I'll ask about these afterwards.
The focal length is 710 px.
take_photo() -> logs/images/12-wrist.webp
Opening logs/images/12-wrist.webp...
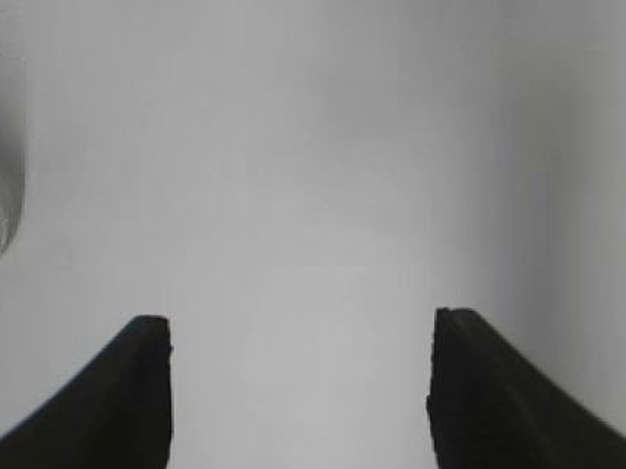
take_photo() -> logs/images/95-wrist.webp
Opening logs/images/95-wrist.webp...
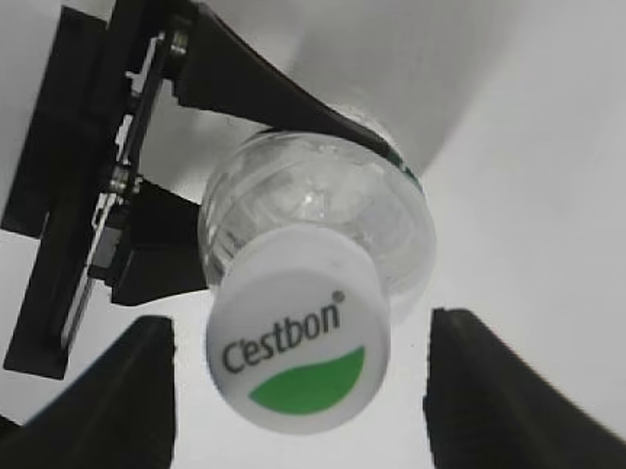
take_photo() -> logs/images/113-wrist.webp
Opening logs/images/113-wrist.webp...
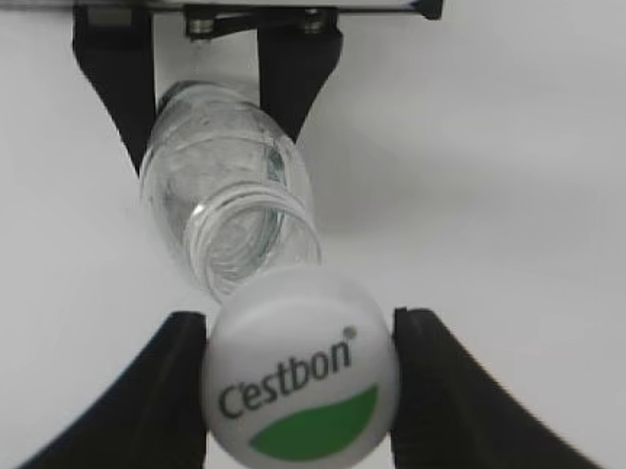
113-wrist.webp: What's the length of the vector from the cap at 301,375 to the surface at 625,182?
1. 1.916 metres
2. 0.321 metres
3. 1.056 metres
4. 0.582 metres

2

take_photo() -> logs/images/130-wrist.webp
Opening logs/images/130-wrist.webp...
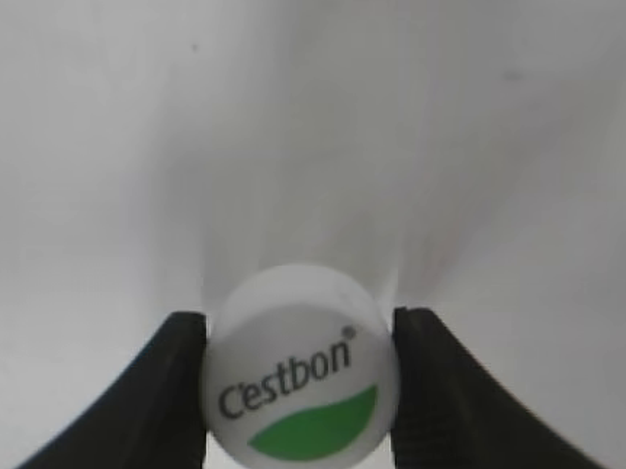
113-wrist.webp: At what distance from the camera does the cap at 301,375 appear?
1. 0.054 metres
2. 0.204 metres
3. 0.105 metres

3

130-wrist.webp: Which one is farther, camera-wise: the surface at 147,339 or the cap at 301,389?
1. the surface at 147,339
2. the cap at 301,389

1

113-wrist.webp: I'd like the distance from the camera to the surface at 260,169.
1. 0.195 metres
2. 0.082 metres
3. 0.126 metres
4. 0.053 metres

1

